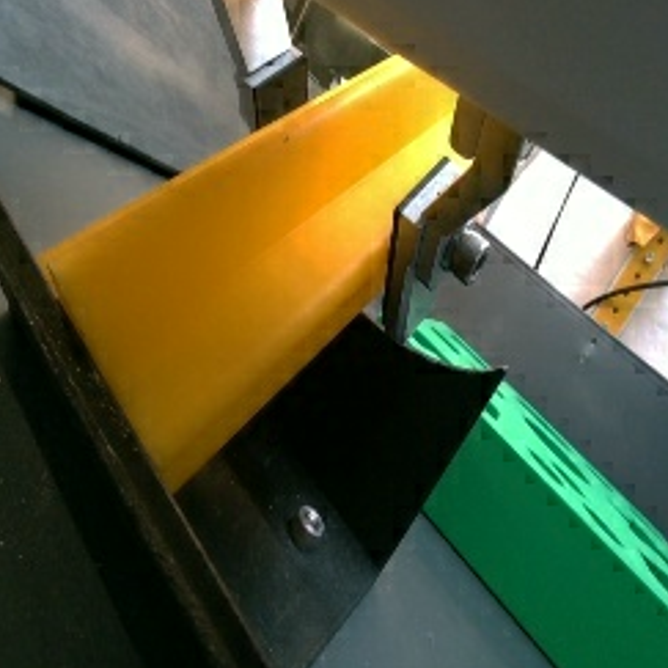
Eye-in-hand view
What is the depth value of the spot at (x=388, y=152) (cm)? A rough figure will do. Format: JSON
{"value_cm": 14}
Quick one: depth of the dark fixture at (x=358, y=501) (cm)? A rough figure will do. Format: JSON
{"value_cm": 16}
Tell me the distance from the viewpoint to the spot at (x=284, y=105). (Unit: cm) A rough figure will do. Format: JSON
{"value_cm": 14}
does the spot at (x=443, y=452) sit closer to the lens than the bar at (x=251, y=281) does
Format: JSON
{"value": false}
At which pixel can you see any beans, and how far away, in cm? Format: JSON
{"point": null, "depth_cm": null}
